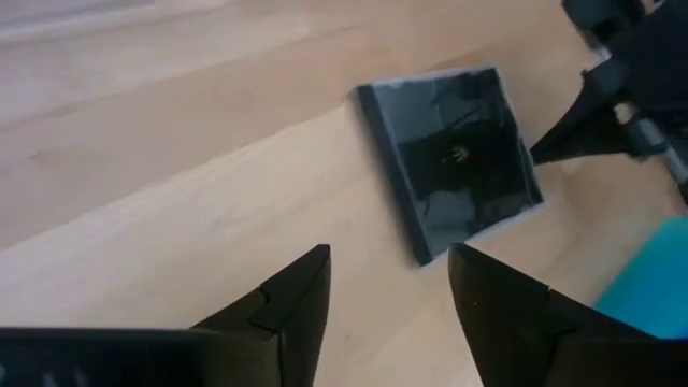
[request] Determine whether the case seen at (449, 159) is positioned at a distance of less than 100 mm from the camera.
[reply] nope
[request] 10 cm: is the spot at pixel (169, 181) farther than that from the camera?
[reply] yep
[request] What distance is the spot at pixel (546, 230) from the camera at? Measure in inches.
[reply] 11.7
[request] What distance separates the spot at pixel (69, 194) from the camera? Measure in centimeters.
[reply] 15.4
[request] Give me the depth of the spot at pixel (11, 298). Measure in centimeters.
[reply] 14.0
